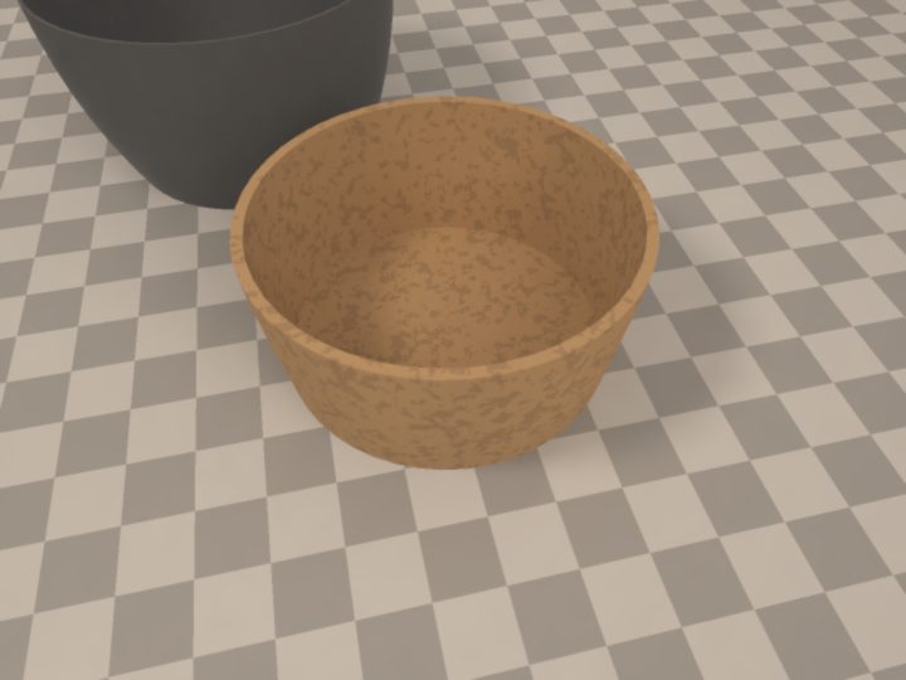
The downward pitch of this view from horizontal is 50°.
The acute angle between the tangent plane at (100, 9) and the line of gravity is 8°.
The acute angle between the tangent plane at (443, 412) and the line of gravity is 6°.
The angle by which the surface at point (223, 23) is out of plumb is 15°.
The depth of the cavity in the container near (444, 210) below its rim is 58 millimeters.
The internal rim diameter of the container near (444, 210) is 131 millimeters.
